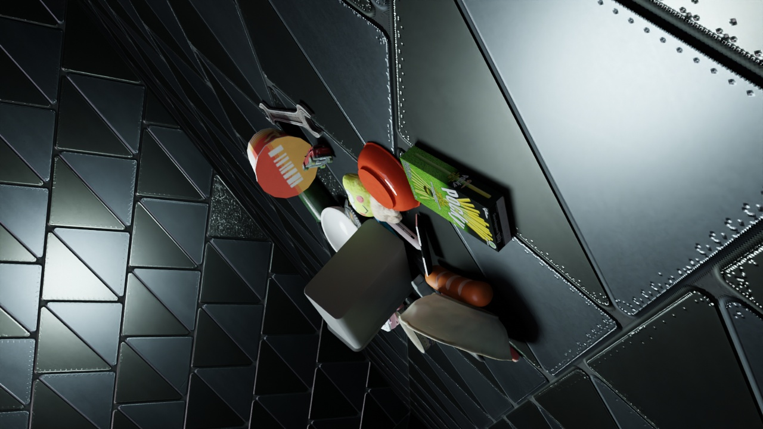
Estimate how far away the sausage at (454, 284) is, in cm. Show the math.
Edges: (426, 276), (492, 300)
Physical span across the line of sight ≈ 11.2 cm
Span in the image = √((492 - 426)² + (300 - 276)²) = 70 px
Focal length ≈ 550 px
Depth = focal length × physical span / span in the image = 550 × 11.2 / 70 = 88.0 cm
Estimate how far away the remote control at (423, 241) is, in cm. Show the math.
Edges: (418, 213), (429, 275)
Physical span across the line of sight ≈ 10.0 cm
Span in the image = √((429 - 418)² + (275 - 213)²) = 63 px
Depth = focal length × physical span / span in the image = 550 × 10.0 / 63 = 87.3 cm
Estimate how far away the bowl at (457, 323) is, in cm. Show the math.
Edges: (400, 313), (514, 357)
Physical span across the line of sight ≈ 19.4 cm
Span in the image = √((514 - 400)² + (357 - 313)²) = 122 px
Depth = focal length × physical span / span in the image = 550 × 19.4 / 122 = 87.5 cm
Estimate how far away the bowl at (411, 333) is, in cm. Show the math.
Edges: (397, 309), (428, 349)
Physical span across the line of sight ≈ 11.4 cm
Span in the image = √((428 - 397)² + (349 - 309)²) = 51 px
Depth = focal length × physical span / span in the image = 550 × 11.4 / 51 = 122.9 cm
